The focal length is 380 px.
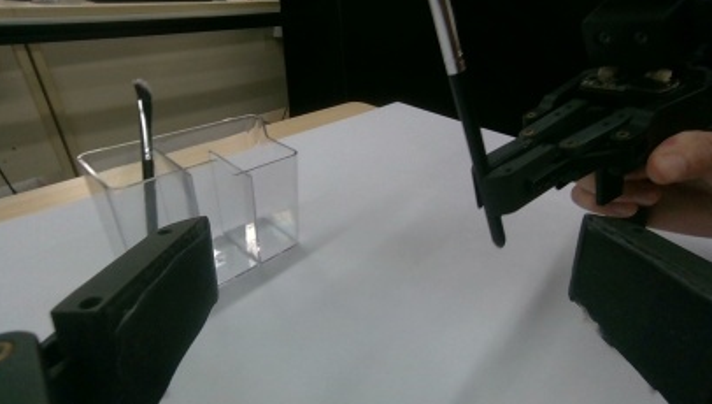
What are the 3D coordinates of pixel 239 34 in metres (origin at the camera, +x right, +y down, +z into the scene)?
(-0.491, -0.705, 1.599)

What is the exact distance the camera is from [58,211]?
350mm

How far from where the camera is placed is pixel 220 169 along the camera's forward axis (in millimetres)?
238

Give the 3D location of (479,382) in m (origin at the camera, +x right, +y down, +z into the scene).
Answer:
(0.074, 0.108, 0.226)

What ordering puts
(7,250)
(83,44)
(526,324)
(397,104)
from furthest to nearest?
(83,44), (397,104), (7,250), (526,324)

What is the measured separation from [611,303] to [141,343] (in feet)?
0.294

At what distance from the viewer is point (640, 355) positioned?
0.072 metres

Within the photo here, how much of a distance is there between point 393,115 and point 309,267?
0.393 m

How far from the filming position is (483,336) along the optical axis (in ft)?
0.835

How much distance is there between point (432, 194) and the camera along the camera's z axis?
41.5 centimetres

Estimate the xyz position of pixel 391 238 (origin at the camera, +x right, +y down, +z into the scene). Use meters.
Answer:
(0.032, 0.032, 0.343)

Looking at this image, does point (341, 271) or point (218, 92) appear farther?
point (218, 92)

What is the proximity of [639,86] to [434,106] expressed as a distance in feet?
3.534

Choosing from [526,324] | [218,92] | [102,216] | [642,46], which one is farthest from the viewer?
[218,92]

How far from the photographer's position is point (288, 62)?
4.537 feet

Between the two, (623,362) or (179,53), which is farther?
(179,53)

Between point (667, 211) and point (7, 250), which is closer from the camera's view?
point (667, 211)

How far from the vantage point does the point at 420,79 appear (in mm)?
1244

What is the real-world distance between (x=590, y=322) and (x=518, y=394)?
3.61 inches

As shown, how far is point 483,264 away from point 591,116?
0.150 meters

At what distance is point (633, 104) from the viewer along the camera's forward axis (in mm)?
193

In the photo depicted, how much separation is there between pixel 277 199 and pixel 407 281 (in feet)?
0.388

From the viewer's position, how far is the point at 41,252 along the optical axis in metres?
0.301
